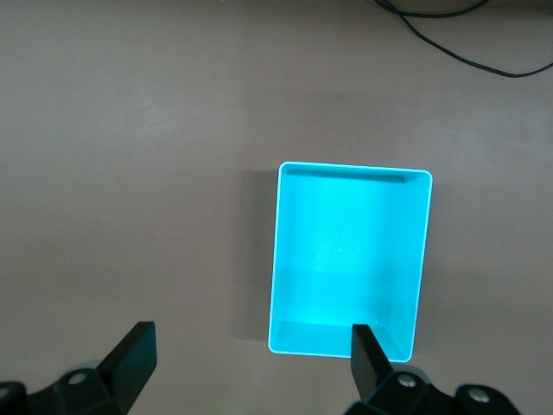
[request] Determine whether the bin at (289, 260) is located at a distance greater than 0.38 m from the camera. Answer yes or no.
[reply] Yes
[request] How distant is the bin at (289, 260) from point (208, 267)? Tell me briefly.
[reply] Close to 0.158 m.
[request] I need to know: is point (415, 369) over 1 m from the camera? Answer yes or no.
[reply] No
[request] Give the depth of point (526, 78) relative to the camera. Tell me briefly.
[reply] That's 0.593 m.
